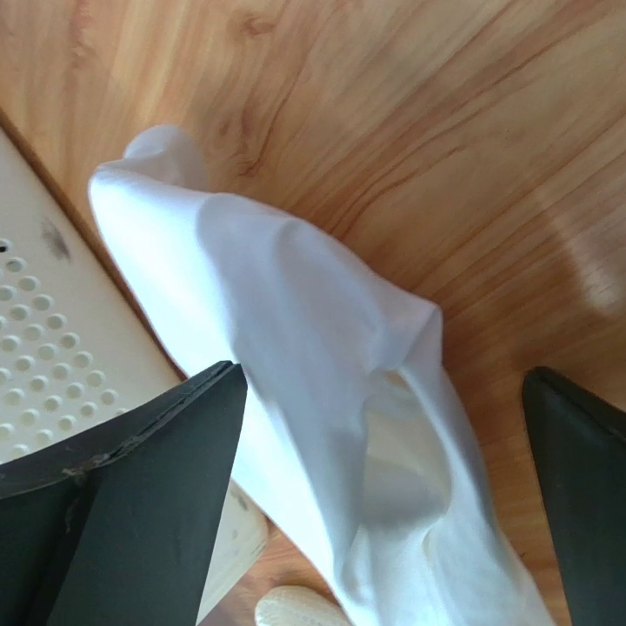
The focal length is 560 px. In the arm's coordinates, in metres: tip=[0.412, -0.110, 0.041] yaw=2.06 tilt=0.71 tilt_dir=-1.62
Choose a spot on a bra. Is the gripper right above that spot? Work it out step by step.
Bra: pixel (330, 429)
Going straight down, the gripper lands at: (380, 375)
Gap right in the picture ≈ 0.002 m
Gap up in the picture ≈ -0.003 m
Picture right, in the arm's axes = (cos(yaw), sin(yaw)) = (cos(2.06), sin(2.06)) = (-0.470, 0.883)
Picture up, in the arm's axes = (-sin(yaw), cos(yaw)) = (-0.883, -0.470)
Move = gap right · picture right + gap up · picture up = 0.002 · (-0.470, 0.883) + (-0.003) · (-0.883, -0.470) = (0.002, 0.003) m
New position = tip + move = (0.412, -0.110) + (0.002, 0.003) = (0.414, -0.107) m
Length of the move = √(0.002² + 0.003²) = 0.004 m
Lined up (within 0.02 m)? 0.004 < 0.02, so yes
